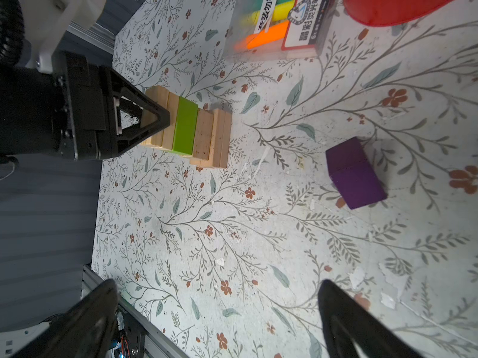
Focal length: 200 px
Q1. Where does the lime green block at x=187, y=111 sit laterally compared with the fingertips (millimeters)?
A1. Just about 34 mm to the left.

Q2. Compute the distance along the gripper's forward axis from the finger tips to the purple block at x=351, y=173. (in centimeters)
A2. 8.5 cm.

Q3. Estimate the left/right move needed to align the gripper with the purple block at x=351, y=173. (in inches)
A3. 4.4 in to the right, more or less.

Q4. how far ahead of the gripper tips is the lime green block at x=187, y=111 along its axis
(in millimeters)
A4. 186 mm along the approach axis.

